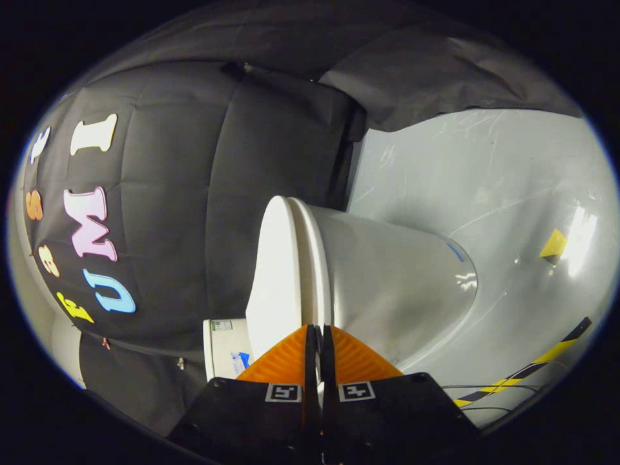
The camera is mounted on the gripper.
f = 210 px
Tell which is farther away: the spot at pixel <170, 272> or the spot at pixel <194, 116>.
The spot at pixel <170, 272> is farther.
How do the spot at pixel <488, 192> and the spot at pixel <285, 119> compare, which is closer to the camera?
The nearer one is the spot at pixel <488, 192>.
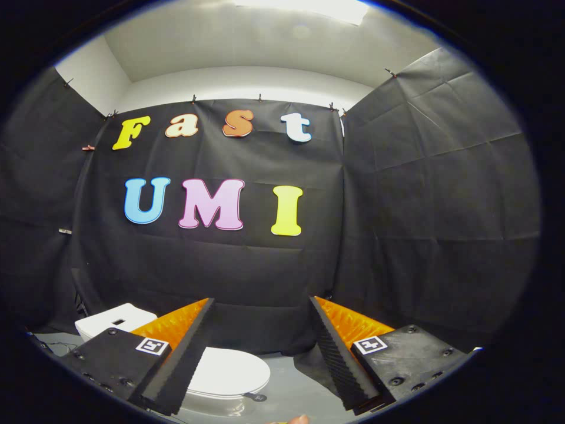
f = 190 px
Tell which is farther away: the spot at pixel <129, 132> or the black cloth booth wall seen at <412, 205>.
The spot at pixel <129, 132> is farther.
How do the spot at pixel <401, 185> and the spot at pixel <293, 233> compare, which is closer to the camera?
The nearer one is the spot at pixel <401, 185>.
